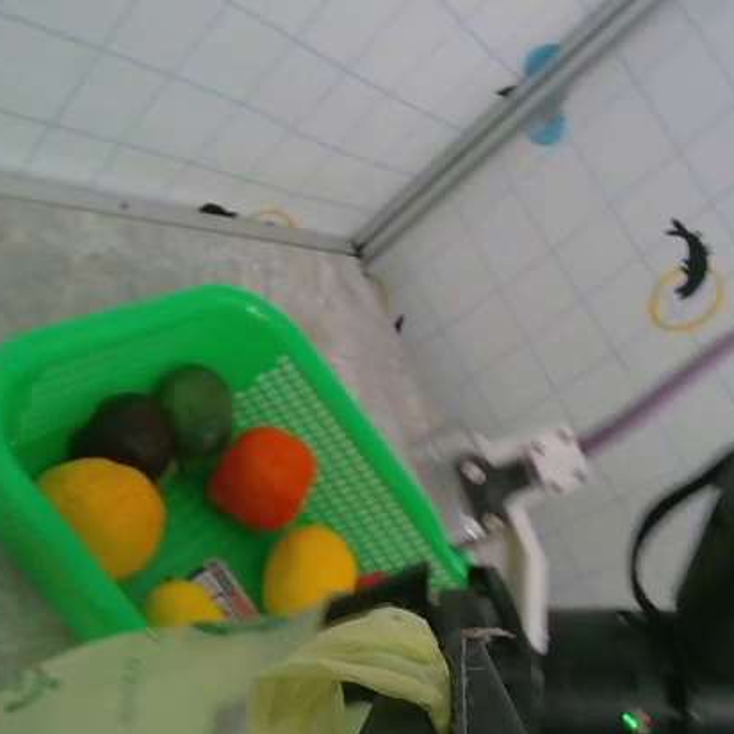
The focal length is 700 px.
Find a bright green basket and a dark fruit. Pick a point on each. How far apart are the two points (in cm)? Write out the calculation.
Bright green basket: at (36, 387), depth ~ 37.4 cm
Dark fruit: at (129, 432), depth ~ 42.3 cm
Offset in the image plane ~ 3.8 cm
Depth offset = 42.3 - 37.4 = 4.9 cm
Distance = sqrt(offset in the image plane**2 + depth offset**2) = sqrt(3.8**2 + 4.9**2) = 6.2 cm
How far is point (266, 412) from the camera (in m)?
0.55
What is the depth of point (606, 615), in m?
0.26
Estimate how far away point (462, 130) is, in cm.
82.7
